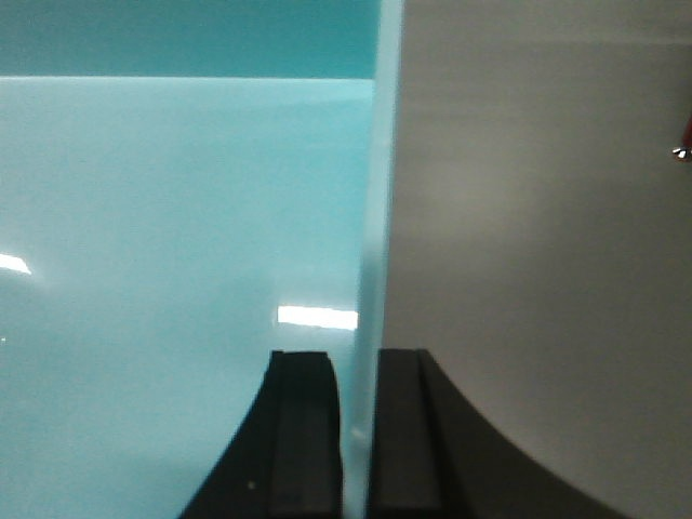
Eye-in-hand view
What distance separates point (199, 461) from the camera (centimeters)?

19.4 centimeters

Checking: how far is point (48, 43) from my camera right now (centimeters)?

20.2 centimeters

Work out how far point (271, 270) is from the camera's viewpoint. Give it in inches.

7.9 inches

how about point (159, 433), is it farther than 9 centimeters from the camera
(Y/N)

Y

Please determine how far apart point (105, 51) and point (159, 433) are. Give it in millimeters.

144 millimeters

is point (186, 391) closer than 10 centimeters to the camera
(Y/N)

N

